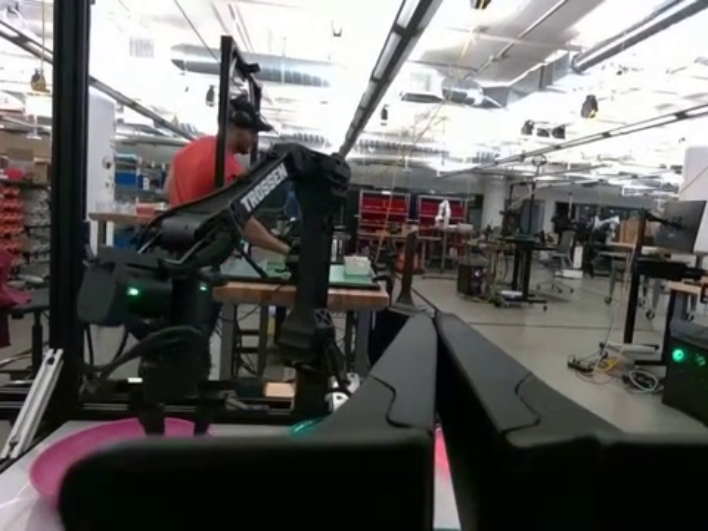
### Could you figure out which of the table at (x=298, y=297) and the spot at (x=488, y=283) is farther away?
The spot at (x=488, y=283), by depth.

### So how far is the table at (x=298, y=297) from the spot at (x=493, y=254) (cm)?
roughly 522.6cm

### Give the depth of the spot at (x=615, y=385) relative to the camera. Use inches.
Looks like 141.7in.

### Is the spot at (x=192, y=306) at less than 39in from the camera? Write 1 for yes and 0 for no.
1

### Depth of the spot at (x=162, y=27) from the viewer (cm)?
I'd say 501.5cm.

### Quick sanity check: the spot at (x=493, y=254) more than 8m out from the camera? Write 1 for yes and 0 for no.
0

